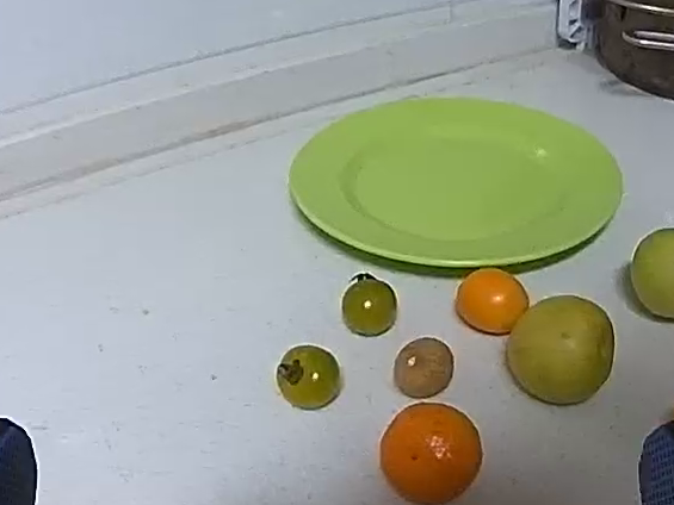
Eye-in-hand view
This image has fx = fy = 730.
Which side edge of the image is the green tomato-like fruit at (309, 372) not nearer to than the large orange at (428, 447), right or left?
right
A gripper sweeps horizontally across the image from the right edge to the left edge. Which does it pass first, the large orange at (428, 447) or the green tomato-like fruit at (309, 372)?
the large orange
